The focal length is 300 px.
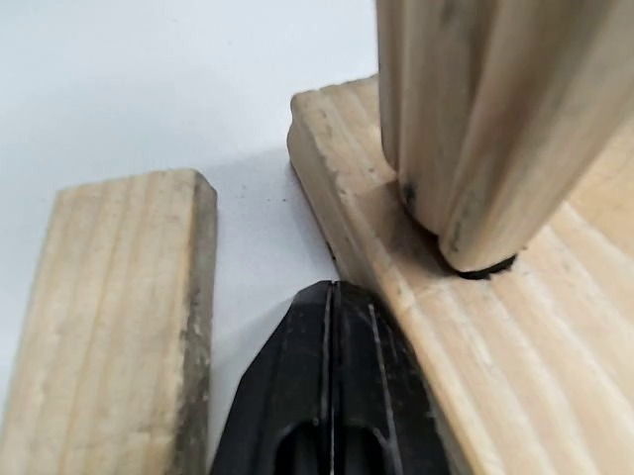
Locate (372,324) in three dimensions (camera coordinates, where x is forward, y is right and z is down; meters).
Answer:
(0.068, 0.011, 0.015)

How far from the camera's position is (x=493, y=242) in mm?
65

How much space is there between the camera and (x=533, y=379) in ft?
0.22

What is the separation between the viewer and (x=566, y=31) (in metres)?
0.04

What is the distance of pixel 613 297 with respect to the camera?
0.244 feet

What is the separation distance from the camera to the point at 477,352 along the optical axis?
0.232 ft

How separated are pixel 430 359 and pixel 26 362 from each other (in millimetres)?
102

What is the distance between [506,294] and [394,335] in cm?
3.3

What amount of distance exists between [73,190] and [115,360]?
63mm

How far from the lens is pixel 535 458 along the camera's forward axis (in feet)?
0.20

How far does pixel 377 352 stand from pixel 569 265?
0.06m

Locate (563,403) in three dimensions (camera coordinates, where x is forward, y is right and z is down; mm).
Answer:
(65, 52, 31)

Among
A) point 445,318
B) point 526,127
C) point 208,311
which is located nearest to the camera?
point 526,127

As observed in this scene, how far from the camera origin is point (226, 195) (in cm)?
12.1

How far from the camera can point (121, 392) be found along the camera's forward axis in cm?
7.4

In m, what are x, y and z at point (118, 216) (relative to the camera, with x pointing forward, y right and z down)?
(0.097, -0.067, -0.014)

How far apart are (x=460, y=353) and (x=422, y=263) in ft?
0.07

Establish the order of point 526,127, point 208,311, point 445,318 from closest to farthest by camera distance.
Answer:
point 526,127, point 445,318, point 208,311

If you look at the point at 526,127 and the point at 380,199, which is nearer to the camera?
the point at 526,127

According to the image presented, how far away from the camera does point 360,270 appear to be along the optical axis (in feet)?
0.27

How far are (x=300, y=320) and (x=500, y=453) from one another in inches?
1.94

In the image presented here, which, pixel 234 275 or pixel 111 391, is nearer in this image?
pixel 111 391
